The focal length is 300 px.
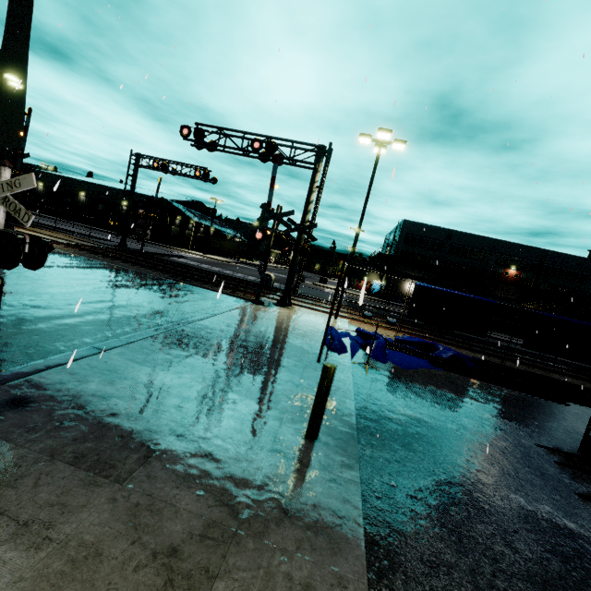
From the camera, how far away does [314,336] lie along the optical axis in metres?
11.3

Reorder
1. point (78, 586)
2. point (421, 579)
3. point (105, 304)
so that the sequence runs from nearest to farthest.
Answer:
point (78, 586), point (421, 579), point (105, 304)

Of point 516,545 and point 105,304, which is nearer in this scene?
point 516,545

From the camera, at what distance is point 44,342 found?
6176mm

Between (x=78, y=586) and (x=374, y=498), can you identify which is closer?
(x=78, y=586)

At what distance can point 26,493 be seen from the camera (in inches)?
105

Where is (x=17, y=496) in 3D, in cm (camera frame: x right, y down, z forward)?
(-247, 178, 262)

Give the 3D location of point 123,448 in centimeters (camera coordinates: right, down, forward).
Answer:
(-202, 179, 346)

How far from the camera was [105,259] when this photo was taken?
63.7ft

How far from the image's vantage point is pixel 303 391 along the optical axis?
20.4 feet

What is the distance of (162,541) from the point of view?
8.32 feet

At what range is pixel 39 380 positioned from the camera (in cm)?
436

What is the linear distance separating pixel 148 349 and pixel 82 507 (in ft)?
13.2

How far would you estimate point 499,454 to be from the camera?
584 cm

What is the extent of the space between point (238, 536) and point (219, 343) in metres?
5.42

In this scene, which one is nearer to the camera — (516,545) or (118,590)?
(118,590)

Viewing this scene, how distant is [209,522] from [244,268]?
44655mm

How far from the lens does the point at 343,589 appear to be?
2506 millimetres

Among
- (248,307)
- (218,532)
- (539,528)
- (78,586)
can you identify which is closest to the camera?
(78,586)

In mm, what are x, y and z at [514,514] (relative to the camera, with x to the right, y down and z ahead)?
(3114, 3114, 4195)

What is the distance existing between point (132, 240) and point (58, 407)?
5026 cm

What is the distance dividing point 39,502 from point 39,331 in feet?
17.6

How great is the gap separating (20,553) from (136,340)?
191 inches
